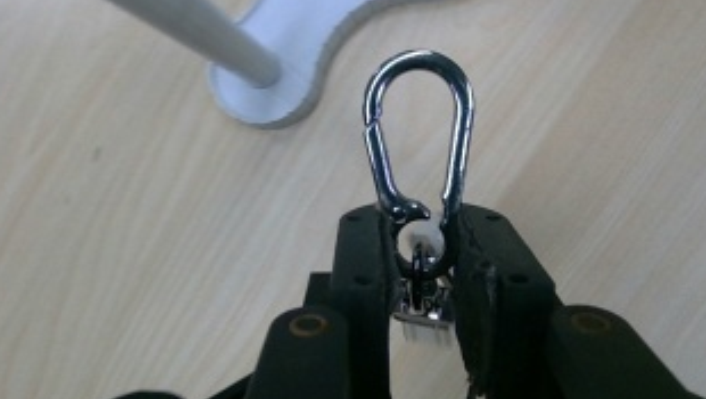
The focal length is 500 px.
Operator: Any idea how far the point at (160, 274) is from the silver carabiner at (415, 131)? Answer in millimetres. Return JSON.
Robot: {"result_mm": 165}
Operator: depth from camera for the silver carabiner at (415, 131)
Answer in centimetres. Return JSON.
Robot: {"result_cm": 25.9}
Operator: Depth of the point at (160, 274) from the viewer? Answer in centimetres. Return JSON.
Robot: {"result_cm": 28.6}
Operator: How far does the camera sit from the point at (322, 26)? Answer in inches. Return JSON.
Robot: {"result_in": 10.1}
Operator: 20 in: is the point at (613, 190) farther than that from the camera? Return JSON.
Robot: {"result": false}
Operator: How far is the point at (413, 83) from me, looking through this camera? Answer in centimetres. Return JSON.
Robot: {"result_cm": 26.0}
